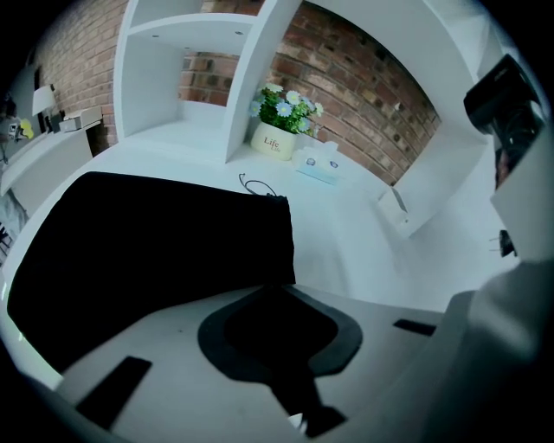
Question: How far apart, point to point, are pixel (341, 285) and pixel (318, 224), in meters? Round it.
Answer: 0.11

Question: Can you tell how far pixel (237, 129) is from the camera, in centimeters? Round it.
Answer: 23

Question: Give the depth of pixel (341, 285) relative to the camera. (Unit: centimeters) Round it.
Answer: 16

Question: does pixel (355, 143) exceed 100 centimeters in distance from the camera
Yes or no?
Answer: No.

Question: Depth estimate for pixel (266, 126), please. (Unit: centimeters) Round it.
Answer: 29

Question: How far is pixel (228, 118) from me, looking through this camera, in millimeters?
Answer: 176

